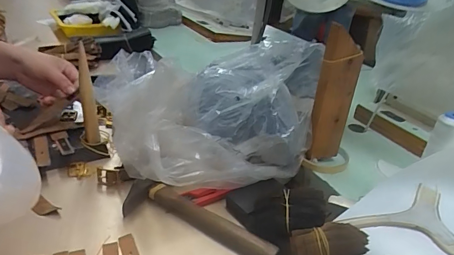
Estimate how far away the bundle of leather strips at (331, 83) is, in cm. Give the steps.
Endpoints: (343, 26), (314, 159)
Physical size ≈ 18.9 cm
Size in the image = √((343 - 314)² + (159 - 26)²) = 136 px
Focal length ≈ 370 px
Distance from the camera = focal length · physical size / size in the image = 370 · 18.9 / 136 = 51.4 cm
